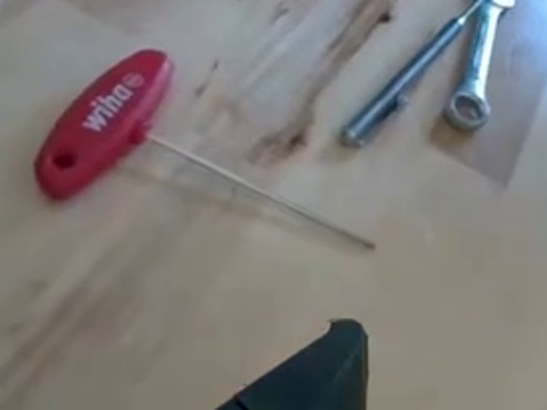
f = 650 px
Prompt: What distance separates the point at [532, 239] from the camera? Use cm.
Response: 27.6 cm

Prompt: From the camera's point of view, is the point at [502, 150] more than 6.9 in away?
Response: yep

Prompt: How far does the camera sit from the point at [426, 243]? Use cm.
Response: 26.7 cm

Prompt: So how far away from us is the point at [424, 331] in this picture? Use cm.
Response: 24.3 cm

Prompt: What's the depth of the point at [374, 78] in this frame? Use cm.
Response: 32.0 cm

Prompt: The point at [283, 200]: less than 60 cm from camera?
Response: yep

